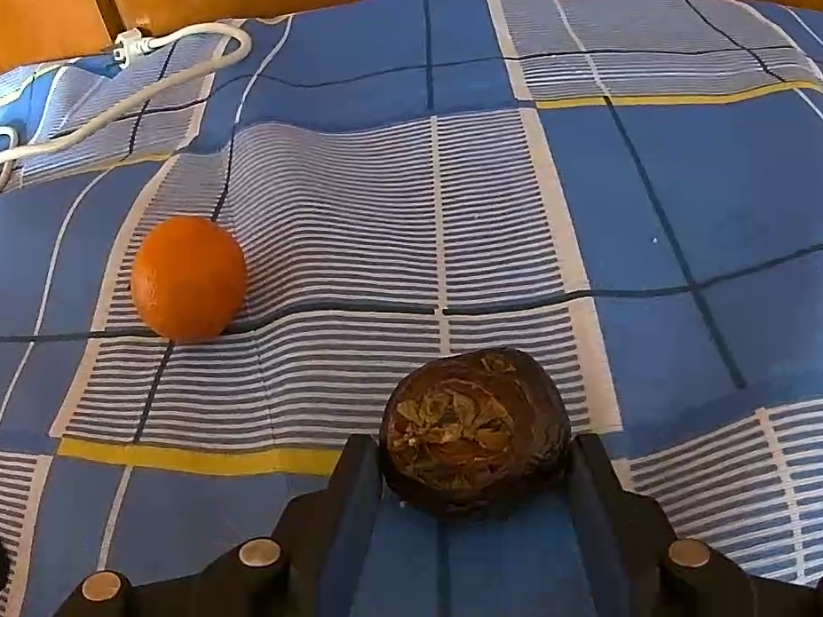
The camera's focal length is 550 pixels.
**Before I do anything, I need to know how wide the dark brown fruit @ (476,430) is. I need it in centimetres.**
~4.0 cm

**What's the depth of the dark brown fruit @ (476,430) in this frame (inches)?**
~4.3 in

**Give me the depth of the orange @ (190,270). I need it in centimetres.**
~14.4 cm

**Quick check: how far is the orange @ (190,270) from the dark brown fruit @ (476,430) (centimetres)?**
~9.7 cm

